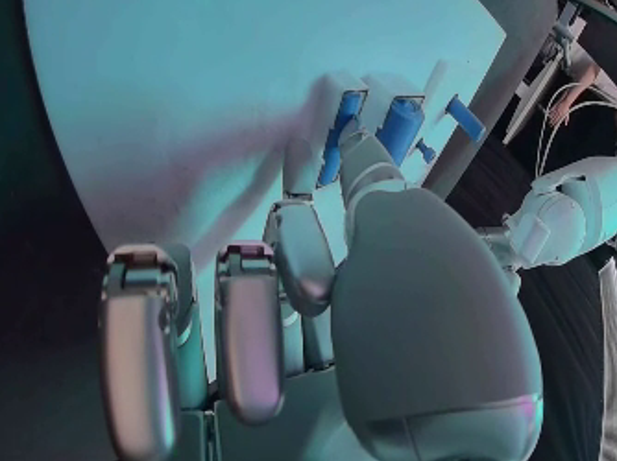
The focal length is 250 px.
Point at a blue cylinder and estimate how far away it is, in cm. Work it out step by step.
Position in the image: (403, 118)
Endpoints: (384, 121), (414, 136)
Size in the image = √((414 - 384)² + (136 - 121)²) = 34 px
True size ≈ 2.0 cm
Distance from the camera = focal length × true size / size in the image = 250 × 2.0 / 34 = 14.7 cm
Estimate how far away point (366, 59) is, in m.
0.13
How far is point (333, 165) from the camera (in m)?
0.15
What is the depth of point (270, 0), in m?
0.07
